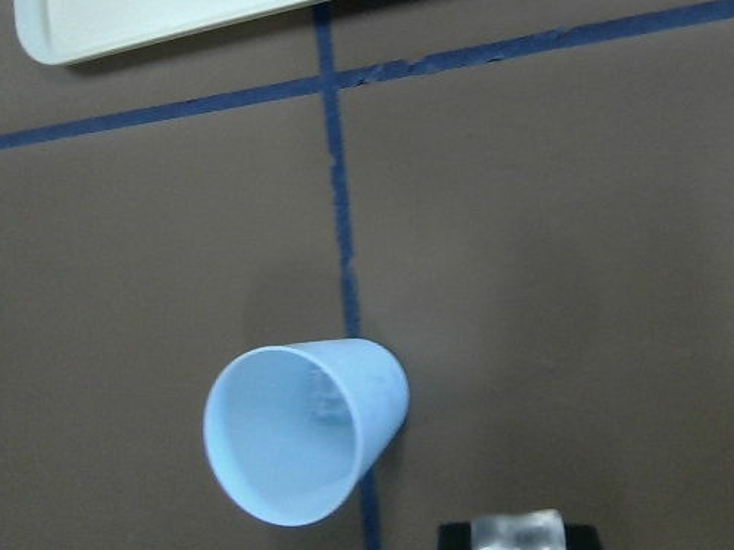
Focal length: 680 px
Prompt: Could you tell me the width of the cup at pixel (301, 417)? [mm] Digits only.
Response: 77

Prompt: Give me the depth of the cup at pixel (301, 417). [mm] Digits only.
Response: 356

